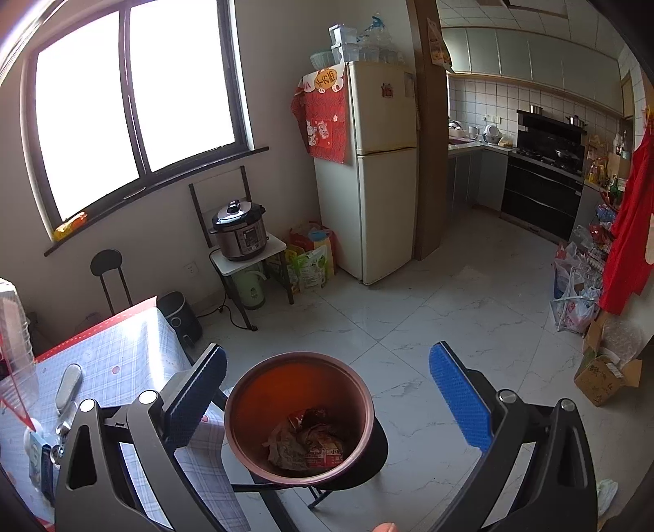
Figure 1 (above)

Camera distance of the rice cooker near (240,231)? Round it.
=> Looks like 1.2 m.
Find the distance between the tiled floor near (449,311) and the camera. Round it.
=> Maybe 1.4 m.
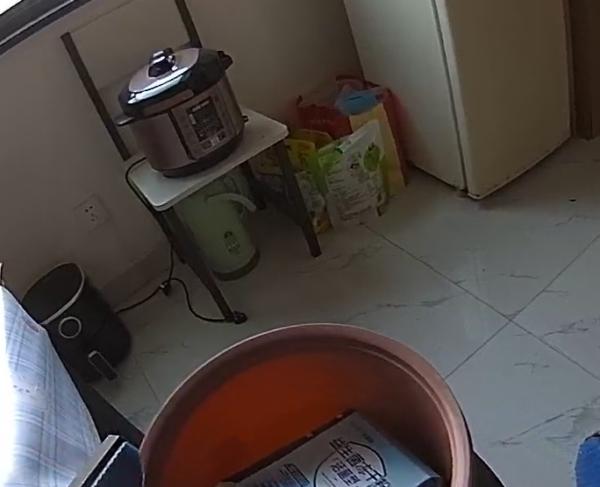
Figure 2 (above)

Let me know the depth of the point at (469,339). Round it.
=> It's about 1.2 m away.
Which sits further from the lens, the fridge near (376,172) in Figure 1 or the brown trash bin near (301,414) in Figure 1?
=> Farther: the fridge
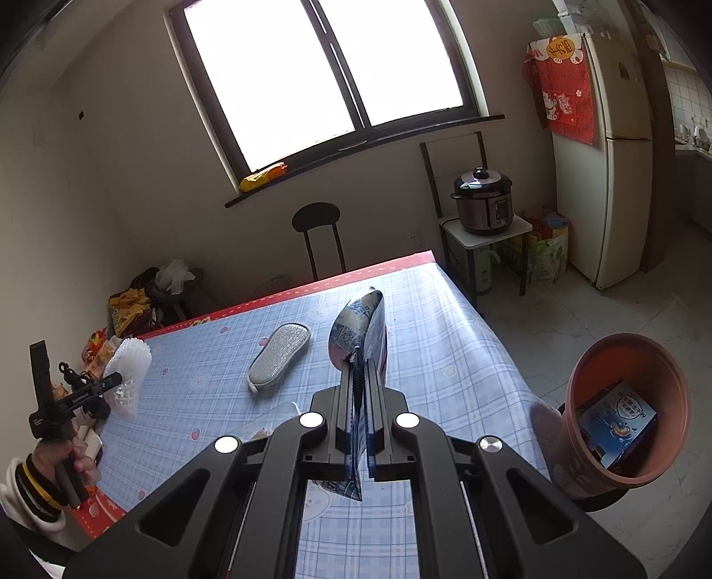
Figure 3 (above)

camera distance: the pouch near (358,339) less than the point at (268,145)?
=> Yes.
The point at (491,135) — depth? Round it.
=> About 1.2 m from the camera.
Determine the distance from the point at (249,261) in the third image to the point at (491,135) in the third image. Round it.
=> I get 1.5 m.
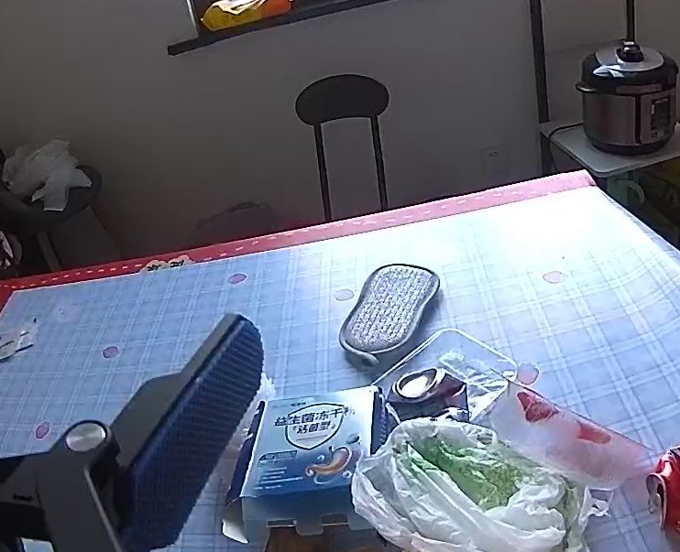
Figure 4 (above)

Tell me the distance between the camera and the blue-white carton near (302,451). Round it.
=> I'd estimate 0.5 m.
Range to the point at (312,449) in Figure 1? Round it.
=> That's 0.4 m.
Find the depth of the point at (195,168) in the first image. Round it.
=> The point at (195,168) in the first image sits about 1.2 m away.
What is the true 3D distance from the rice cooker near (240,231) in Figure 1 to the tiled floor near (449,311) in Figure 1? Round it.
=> 1.3 m
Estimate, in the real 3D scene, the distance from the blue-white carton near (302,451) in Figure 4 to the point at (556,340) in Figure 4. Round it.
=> Somewhere around 0.3 m.
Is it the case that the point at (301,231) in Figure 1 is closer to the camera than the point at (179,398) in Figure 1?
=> No.
